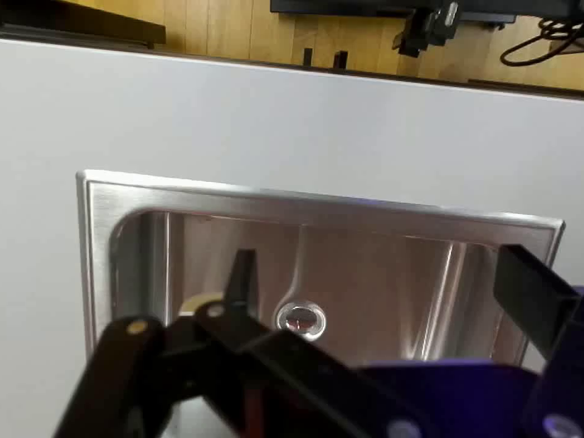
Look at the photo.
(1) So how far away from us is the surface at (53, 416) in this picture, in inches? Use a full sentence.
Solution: The surface at (53, 416) lies at roughly 21.4 in from the camera.
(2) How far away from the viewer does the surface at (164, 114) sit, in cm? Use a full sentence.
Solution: In this image, the depth of the surface at (164, 114) is roughly 42.3 cm.
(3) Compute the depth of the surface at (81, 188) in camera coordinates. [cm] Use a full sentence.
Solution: In camera coordinates, the surface at (81, 188) has a depth of 44.8 cm.
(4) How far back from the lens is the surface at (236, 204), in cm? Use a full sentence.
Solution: The z-distance from the camera to the surface at (236, 204) is 44.5 cm.
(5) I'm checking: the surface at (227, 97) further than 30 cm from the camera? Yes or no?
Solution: yes
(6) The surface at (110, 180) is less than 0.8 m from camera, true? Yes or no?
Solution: yes
